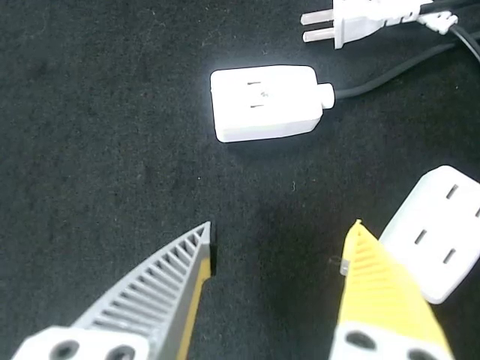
Input: For a two-finger grasp, how wide is the white rectangular two-slot outlet block at 262,103? Tell me briefly.
Output: I'd estimate 33 mm.
Input: what length is the white rectangular two-slot outlet block at 262,103
Tell me briefly.
Output: I'd guess 56 mm.
Input: Estimate the distance that separates the white multi-slot socket block at 439,232 and the white rectangular two-slot outlet block at 262,103. Tell me briefly.
Output: Around 87 mm, point to point.
